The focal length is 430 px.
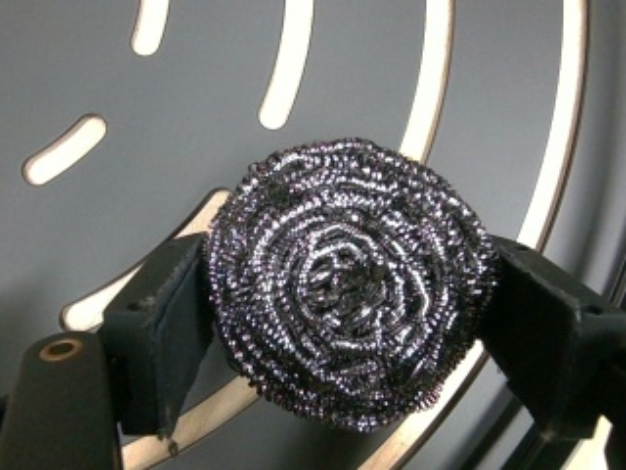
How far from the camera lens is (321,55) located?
0.121m

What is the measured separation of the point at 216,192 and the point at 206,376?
51 mm

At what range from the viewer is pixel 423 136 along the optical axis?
122 mm

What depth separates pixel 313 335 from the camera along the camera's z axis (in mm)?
76

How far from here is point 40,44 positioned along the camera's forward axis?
0.379 feet

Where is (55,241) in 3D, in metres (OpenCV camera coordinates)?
(-0.070, 0.002, 0.114)

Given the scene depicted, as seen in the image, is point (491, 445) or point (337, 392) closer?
point (337, 392)

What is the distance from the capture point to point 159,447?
4.46 inches

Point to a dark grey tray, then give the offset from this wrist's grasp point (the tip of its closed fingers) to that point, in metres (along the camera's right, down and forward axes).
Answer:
(495,118), offset (0.046, -0.041, 0.010)

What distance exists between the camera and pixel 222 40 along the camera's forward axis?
0.119 meters

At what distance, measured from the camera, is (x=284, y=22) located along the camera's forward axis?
0.396 feet

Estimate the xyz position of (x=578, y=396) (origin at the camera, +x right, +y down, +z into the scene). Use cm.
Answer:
(4.3, 2.6, 7.0)

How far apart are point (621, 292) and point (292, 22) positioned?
0.121m

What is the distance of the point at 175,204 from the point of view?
0.116m

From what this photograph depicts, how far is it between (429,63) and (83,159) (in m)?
0.101

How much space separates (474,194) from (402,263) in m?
0.057

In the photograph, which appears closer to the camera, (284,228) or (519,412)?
(284,228)
